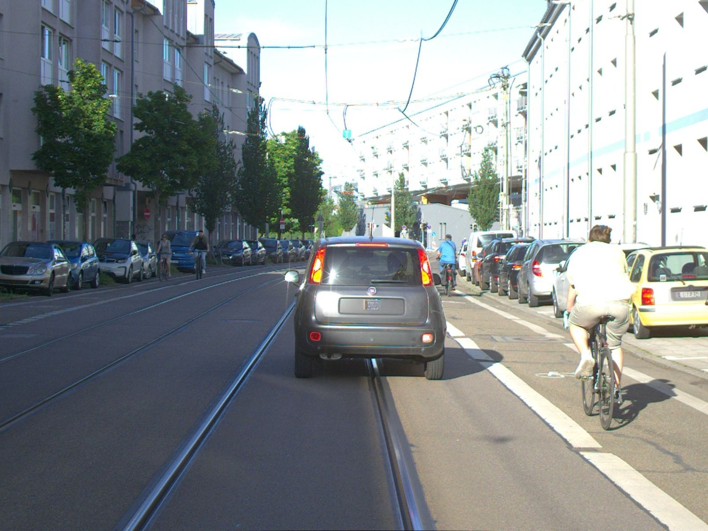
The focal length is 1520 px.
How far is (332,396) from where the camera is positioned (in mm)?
14547

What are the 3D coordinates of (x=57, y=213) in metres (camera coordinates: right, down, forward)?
(-11.46, -1.97, 58.53)

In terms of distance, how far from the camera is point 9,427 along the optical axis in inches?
482

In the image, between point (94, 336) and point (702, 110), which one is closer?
point (94, 336)

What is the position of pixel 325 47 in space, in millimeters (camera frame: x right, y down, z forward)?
(-608, -4625, 32377)

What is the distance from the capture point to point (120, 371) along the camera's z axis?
1723 cm

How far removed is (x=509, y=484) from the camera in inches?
374

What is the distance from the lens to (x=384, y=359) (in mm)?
16177

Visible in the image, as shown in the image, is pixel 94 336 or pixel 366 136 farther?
pixel 366 136

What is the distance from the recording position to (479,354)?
66.3ft

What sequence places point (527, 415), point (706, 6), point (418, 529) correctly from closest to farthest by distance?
point (418, 529) → point (527, 415) → point (706, 6)

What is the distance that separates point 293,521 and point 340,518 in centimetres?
31

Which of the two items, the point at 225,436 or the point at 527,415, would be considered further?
the point at 527,415

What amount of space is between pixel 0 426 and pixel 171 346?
8755 mm

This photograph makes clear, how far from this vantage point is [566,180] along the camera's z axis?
63.3 meters

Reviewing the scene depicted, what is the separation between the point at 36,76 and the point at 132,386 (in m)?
39.2

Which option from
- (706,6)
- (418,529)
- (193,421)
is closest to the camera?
(418,529)

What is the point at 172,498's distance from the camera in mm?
9000

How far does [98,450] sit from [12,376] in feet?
19.7

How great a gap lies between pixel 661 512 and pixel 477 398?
5995mm

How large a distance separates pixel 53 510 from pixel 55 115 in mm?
44675

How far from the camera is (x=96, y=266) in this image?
152 ft

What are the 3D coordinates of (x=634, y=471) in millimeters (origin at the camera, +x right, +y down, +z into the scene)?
(1903, 1390, 10293)
